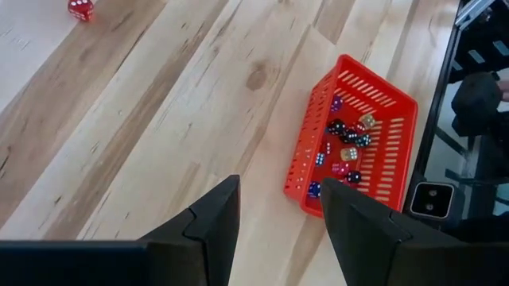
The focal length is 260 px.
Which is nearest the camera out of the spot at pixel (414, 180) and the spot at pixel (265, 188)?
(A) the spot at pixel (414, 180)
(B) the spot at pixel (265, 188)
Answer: (B) the spot at pixel (265, 188)
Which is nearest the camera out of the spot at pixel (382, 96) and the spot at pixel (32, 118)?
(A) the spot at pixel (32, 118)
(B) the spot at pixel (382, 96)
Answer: (A) the spot at pixel (32, 118)
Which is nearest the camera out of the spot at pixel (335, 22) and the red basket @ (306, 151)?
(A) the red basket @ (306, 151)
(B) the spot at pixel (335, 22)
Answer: (A) the red basket @ (306, 151)
